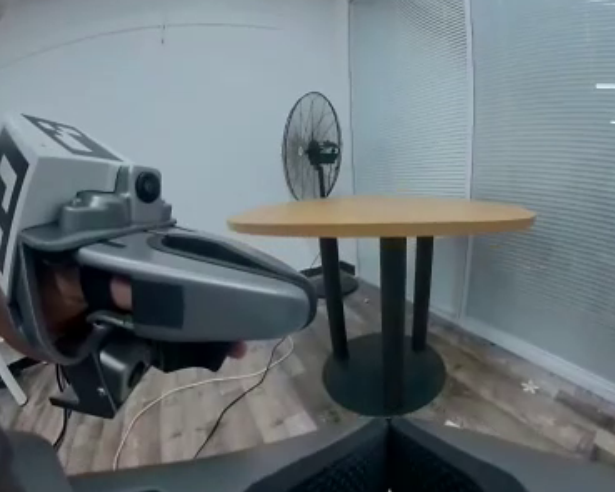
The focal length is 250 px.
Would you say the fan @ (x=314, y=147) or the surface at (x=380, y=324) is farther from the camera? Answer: The fan @ (x=314, y=147)
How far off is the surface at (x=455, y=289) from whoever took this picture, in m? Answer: 1.234 metres
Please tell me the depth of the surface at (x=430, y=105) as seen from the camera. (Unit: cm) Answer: 121.8 centimetres
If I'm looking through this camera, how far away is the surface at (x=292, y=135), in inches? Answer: 71.9 inches
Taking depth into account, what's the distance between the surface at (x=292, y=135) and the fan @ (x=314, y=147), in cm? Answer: 19.3 centimetres
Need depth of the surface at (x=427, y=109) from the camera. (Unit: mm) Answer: 1244 millimetres
